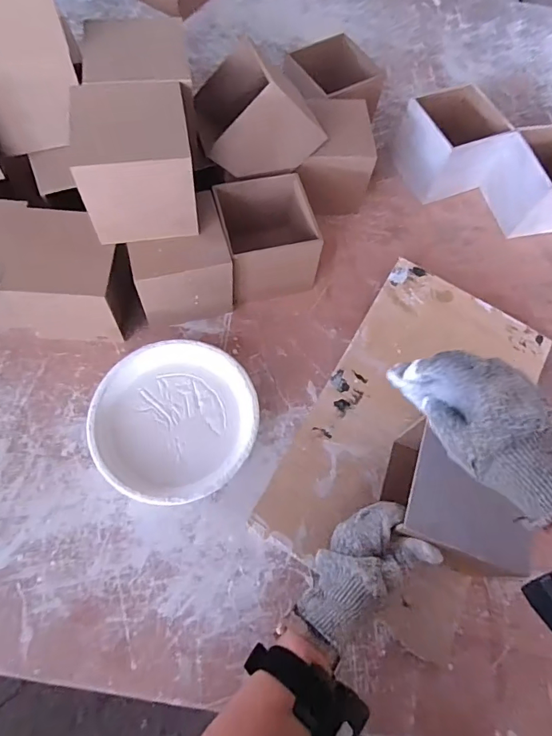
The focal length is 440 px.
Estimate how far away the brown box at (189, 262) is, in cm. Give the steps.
Edges: (199, 193), (228, 312)
Physical size ≈ 15.3 cm
Size in the image = √((228 − 199)² + (312 − 193)²) = 122 px
Distance from the camera = focal length × physical size / size in the image = 440 × 15.3 / 122 = 55.2 cm
